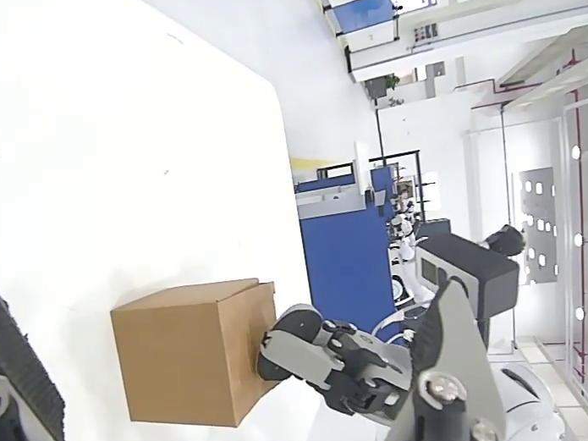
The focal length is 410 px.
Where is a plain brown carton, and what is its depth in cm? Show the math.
Pixel: (185, 343)
Opposite edges: (120, 365), (258, 350)
Span in the image = √((258 − 120)² + (365 − 350)²) = 139 px
Real span ≈ 9.4 cm
Depth = focal length × real span / span in the image = 410 × 9.4 / 139 = 27.7 cm
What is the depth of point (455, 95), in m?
6.34
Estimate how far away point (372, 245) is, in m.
1.28
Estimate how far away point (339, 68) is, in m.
5.65
